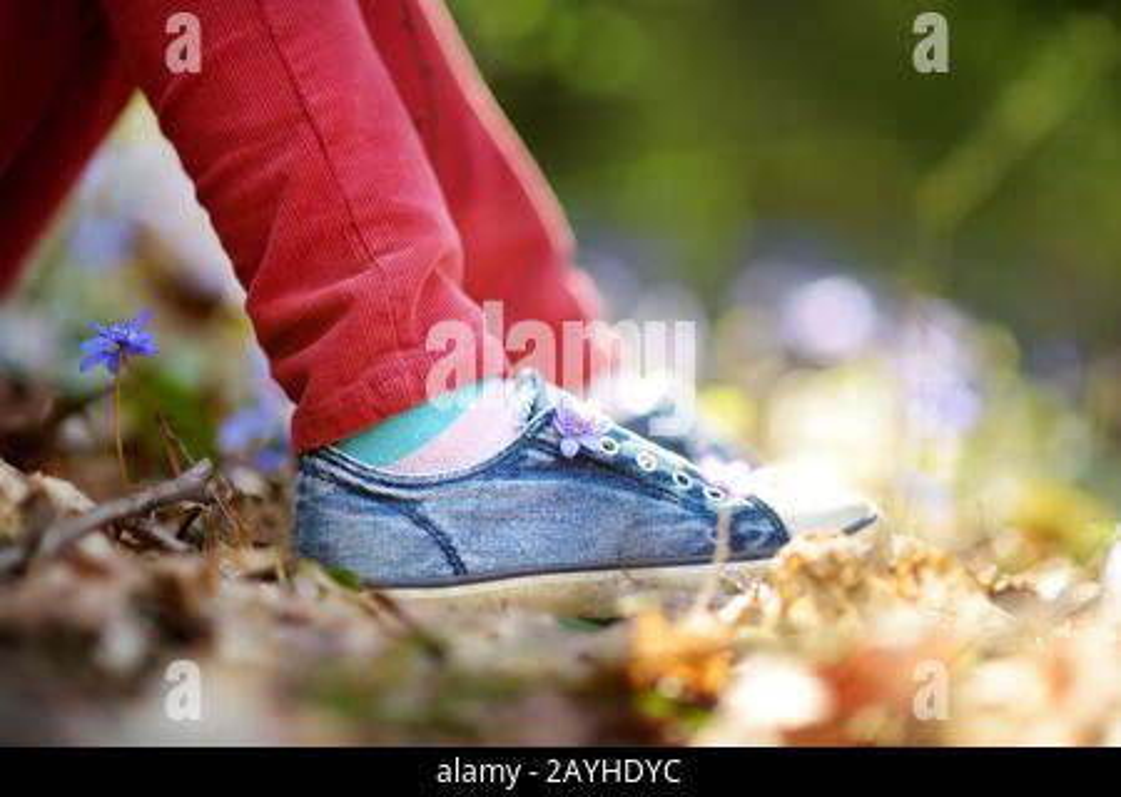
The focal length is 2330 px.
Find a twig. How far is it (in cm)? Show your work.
Location: (128, 509)
Edge pixels: (31, 554), (212, 474)
Size in pixels = √((212 − 31)² + (554 − 474)²) = 198 px
Real size ≈ 6.2 cm
Depth = focal length × real size ÷ size in pixels = 2330 × 6.2 ÷ 198 = 73.0 cm
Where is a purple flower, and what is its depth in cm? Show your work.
Location: (118, 344)
Edge pixels: (78, 364), (150, 317)
Size in pixels = √((150 − 78)² + (364 − 317)²) = 86 px
Real size ≈ 3.0 cm
Depth = focal length × real size ÷ size in pixels = 2330 × 3.0 ÷ 86 = 81.3 cm
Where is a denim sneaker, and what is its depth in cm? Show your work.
Location: (546, 519)
Edge pixels: (297, 519), (875, 514)
Size in pixels = √((875 − 297)² + (519 − 514)²) = 578 px
Real size ≈ 19.5 cm
Depth = focal length × real size ÷ size in pixels = 2330 × 19.5 ÷ 578 = 78.6 cm
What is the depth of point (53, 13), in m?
0.832
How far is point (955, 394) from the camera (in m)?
1.072
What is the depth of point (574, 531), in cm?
78.7
